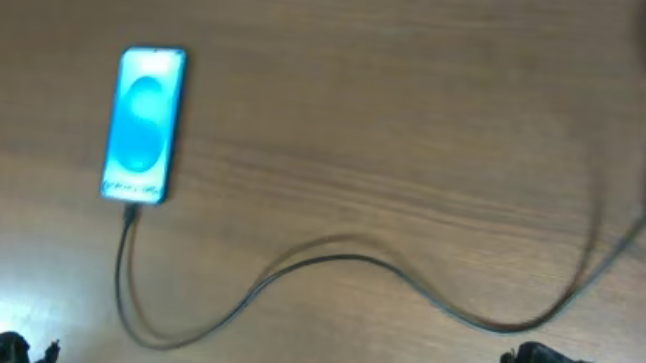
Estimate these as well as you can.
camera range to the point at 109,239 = 0.51 m
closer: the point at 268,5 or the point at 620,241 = the point at 620,241
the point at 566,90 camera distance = 0.44 m
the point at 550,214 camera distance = 0.44 m
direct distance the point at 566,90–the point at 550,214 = 0.11 m
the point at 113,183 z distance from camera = 0.51 m
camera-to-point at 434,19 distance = 0.47 m
